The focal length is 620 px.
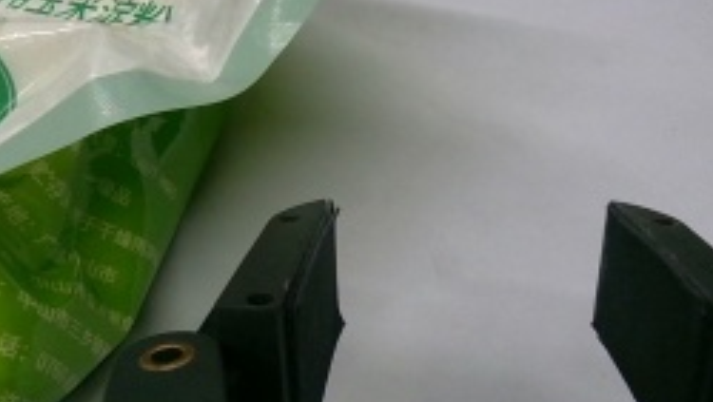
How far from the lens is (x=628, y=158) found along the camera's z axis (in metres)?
0.179

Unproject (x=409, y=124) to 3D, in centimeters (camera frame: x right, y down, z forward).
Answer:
(1.7, -2.3, 19.1)

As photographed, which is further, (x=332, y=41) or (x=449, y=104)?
(x=332, y=41)

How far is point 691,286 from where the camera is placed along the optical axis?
7.2 cm

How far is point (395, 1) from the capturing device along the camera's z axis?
9.62 inches

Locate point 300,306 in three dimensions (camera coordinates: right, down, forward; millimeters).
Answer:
(-7, 13, 77)

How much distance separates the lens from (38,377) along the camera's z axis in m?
0.118

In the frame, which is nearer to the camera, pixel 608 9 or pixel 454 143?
pixel 454 143

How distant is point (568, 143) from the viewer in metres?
0.183

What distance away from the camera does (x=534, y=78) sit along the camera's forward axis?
207mm

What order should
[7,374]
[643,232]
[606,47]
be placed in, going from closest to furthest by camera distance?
[643,232], [7,374], [606,47]

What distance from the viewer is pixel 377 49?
0.724 ft

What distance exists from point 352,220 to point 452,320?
0.128ft

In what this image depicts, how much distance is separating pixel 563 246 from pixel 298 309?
99 mm

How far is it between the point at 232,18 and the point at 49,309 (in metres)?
0.065

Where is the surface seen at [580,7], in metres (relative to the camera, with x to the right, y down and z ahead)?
(0.090, -0.077, 0.243)

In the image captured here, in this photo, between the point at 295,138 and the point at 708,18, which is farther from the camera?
the point at 708,18

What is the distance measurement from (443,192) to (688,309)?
0.101m

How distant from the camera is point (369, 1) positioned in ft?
0.802

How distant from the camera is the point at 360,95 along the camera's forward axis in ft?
0.659

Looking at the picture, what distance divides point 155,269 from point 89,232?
0.017 meters

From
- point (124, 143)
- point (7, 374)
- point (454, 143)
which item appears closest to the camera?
point (7, 374)
